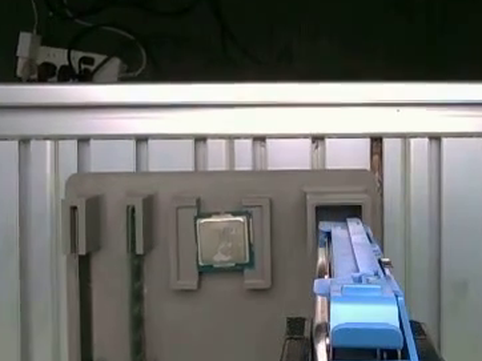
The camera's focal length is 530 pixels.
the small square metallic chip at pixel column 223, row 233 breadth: 34 millimetres
